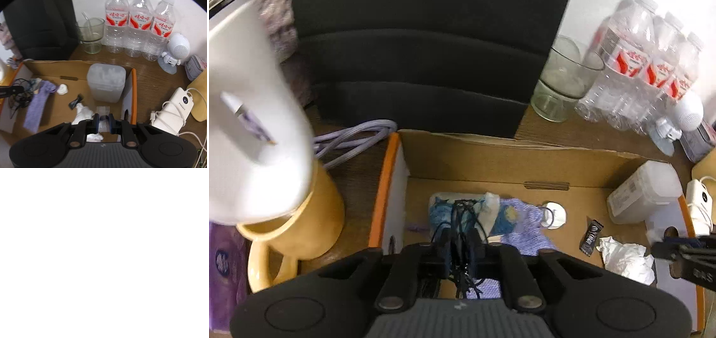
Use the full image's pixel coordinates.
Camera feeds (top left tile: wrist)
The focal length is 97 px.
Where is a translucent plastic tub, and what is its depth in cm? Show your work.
Position in the image: (105, 82)
Edge pixels: (87, 80), (124, 85)
Apparent size = sqrt((124 - 87)**2 + (85 - 80)**2) = 37 px
True size ~ 6.6 cm
Distance = focal length * true size / apparent size = 97 * 6.6 / 37 = 17.3 cm
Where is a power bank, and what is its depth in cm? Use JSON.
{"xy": [174, 110], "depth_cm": 17.2}
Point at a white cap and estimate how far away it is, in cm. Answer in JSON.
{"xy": [62, 89], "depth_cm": 23.1}
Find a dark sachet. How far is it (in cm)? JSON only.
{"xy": [74, 101], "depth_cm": 21.8}
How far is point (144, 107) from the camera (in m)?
0.219
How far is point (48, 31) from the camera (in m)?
0.185
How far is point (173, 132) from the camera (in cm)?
15.5
